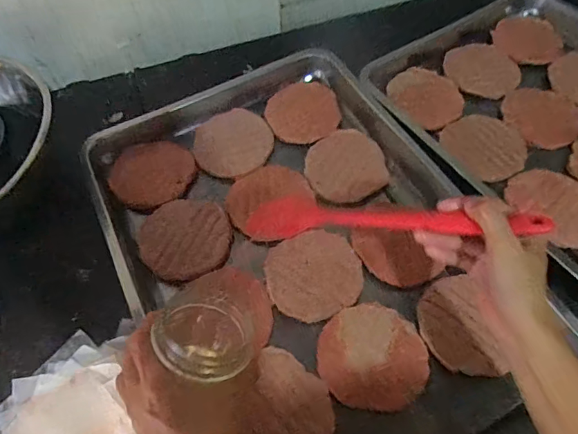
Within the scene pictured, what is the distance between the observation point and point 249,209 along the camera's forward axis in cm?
57.0

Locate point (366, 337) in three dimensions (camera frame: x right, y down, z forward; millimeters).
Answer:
(83, 128, 476)

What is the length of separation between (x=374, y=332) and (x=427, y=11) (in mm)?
719

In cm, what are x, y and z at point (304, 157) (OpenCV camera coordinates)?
(2.1, -8.3, 61.9)

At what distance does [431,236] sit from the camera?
376 millimetres

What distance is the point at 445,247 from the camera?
0.380m

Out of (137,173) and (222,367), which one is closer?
(222,367)

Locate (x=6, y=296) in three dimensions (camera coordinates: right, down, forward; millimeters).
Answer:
(-328, 93, 520)

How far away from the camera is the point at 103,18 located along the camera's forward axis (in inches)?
29.49

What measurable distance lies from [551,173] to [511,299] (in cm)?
33.3

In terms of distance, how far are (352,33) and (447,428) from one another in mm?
754

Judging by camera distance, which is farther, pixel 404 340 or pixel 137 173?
pixel 137 173

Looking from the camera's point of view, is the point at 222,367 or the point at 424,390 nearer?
the point at 222,367

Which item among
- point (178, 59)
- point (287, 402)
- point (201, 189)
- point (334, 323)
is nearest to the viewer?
point (287, 402)

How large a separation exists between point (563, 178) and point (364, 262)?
29.4cm

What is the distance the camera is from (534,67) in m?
0.698

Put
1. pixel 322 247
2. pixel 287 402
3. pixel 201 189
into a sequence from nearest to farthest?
pixel 287 402
pixel 322 247
pixel 201 189

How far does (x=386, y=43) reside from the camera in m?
0.937

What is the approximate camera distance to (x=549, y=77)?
0.687 m

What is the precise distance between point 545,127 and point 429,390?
40.0cm

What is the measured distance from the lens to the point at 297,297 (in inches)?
19.86

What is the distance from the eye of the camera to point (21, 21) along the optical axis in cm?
69.8

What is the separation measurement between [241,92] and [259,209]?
0.716 feet
